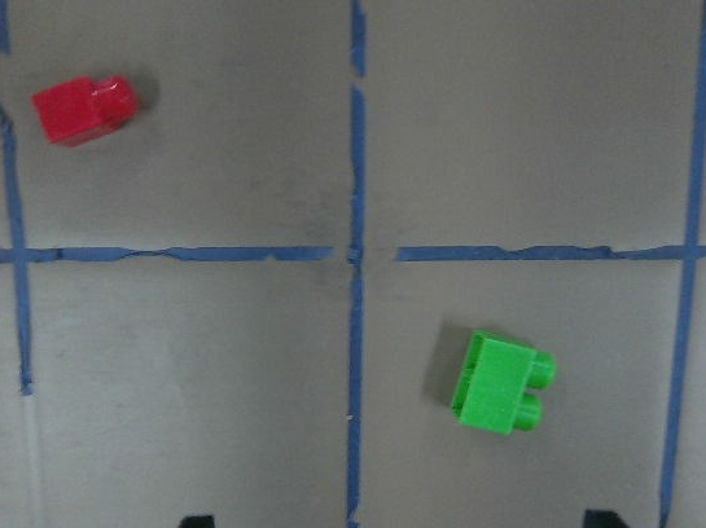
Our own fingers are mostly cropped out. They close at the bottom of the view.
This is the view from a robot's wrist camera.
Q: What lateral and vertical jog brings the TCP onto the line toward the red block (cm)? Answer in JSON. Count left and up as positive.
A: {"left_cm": 18, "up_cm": 16}
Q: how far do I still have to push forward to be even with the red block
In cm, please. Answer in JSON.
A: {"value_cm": 24}
